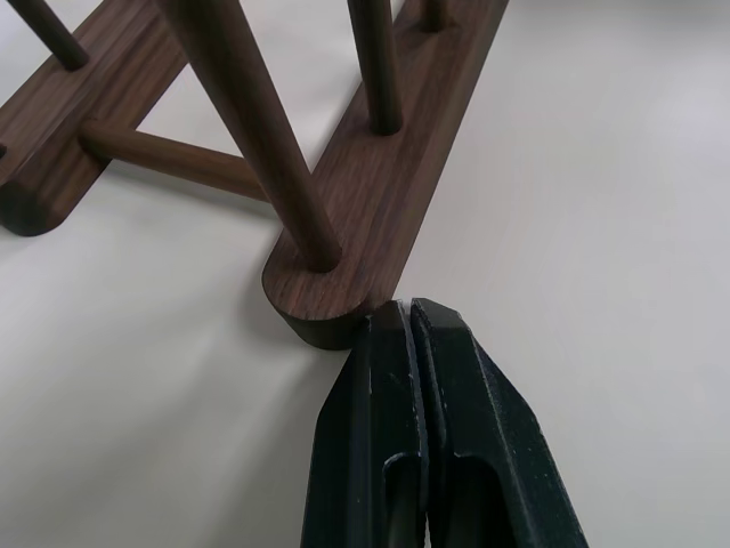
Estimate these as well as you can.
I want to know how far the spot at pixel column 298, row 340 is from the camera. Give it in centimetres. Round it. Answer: About 11 cm from the camera.
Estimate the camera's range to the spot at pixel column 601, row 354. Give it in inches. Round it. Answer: Approximately 4 in.
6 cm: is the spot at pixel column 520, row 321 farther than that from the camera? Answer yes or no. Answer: yes
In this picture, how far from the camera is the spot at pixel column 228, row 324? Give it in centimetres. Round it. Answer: The depth is 11 cm.
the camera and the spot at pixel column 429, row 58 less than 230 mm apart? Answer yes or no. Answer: yes
